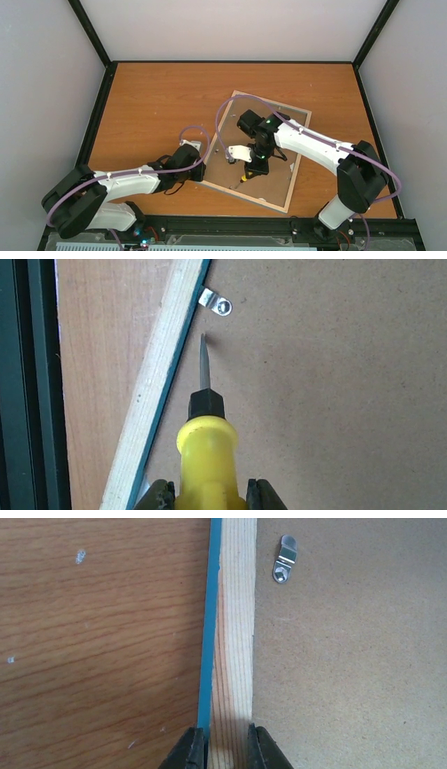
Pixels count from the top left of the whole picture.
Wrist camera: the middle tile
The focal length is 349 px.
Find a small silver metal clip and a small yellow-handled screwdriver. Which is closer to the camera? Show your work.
Small silver metal clip: pixel (217, 302), depth ≈ 16.9 cm
Small yellow-handled screwdriver: pixel (203, 456), depth ≈ 9.8 cm
Comparison: 9.8 < 16.9
Closer to the camera: small yellow-handled screwdriver
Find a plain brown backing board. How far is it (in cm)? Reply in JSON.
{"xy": [348, 384], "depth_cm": 16.0}
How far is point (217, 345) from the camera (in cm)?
17.4
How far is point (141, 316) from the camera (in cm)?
18.5
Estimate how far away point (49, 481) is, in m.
0.21
